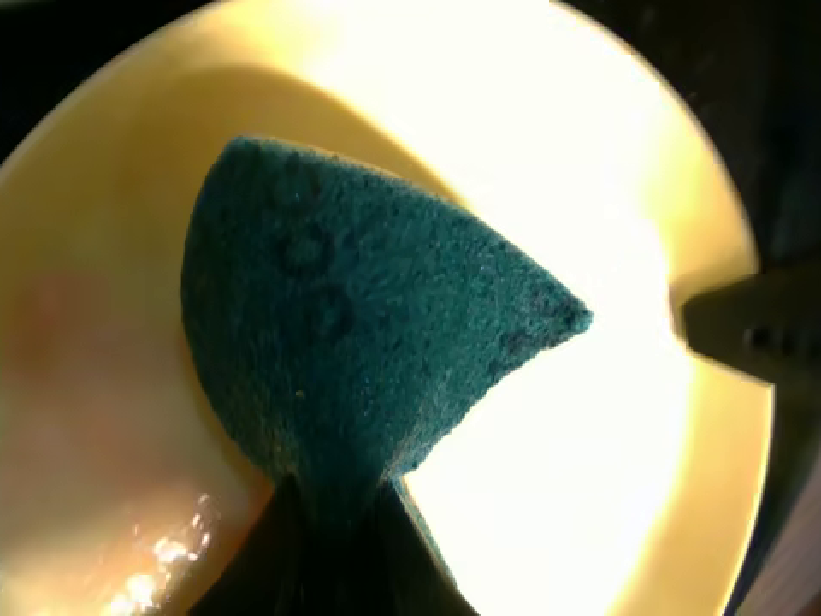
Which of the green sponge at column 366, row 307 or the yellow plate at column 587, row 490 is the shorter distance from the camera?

Looks like the green sponge.

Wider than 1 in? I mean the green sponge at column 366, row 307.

yes

